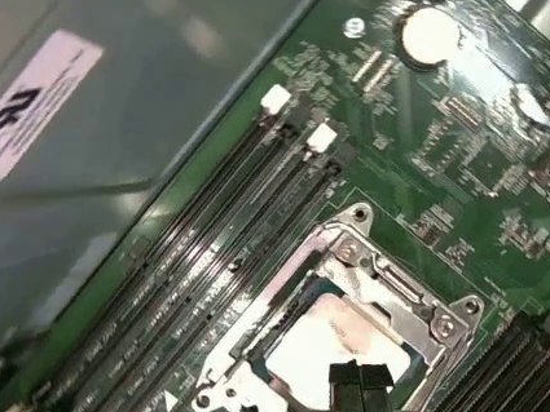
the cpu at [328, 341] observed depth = 7.5 inches
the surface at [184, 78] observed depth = 5.5 inches
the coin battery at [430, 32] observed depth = 7.1 inches
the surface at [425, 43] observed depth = 7.1 inches
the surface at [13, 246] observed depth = 5.0 inches
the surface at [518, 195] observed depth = 7.4 inches
